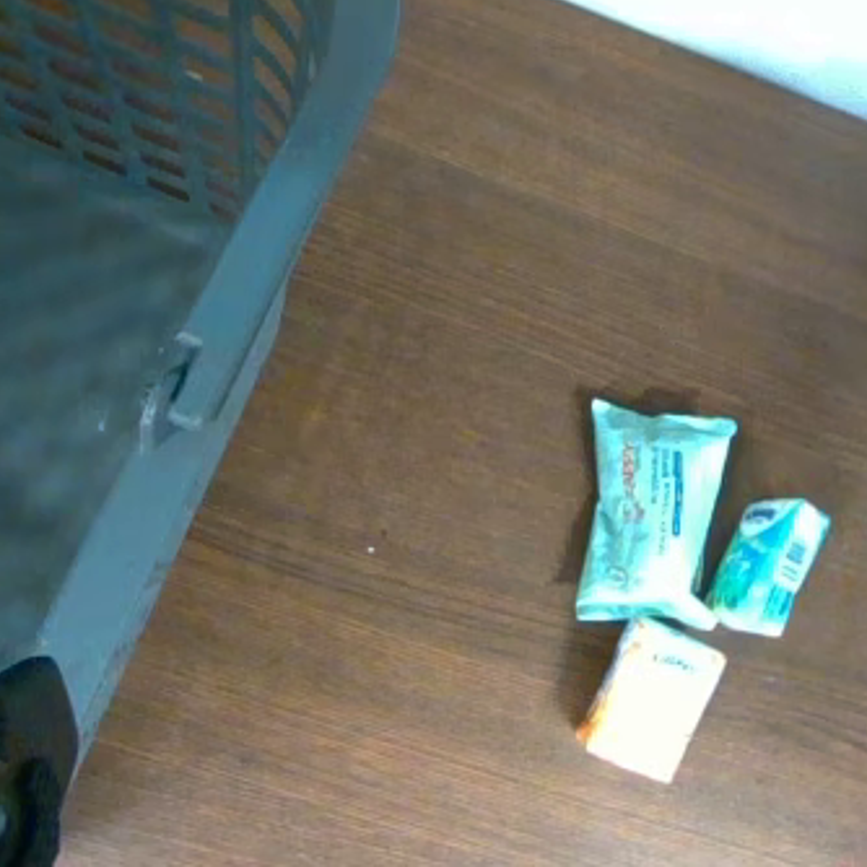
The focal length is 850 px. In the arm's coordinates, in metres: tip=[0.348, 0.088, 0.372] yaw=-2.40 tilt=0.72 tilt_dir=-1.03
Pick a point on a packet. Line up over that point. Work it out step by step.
Packet: at (663, 452)
Where the gripper would land: (367, 632)
Gap right in the picture ≈ 0.165 m
Gap up in the picture ≈ 0.102 m
Picture right, in the arm's axes = (cos(yaw), sin(yaw)) = (cos(-2.40), sin(-2.40)) = (-0.737, -0.675)
Picture up, in the arm's axes = (-sin(yaw), cos(yaw)) = (0.675, -0.737)
Move = gap right * picture right + gap up * picture up = 0.165 * (-0.737, -0.675) + 0.102 * (0.675, -0.737) = (-0.053, -0.187) m
Target = tip + move = (0.348, 0.088) + (-0.053, -0.187) = (0.295, -0.099) m
Distance to move = sqrt((-0.053)^2 + (-0.187)^2) = 0.194 m
Lined up already (within 0.02 m)? 0.194 >= 0.02, so no
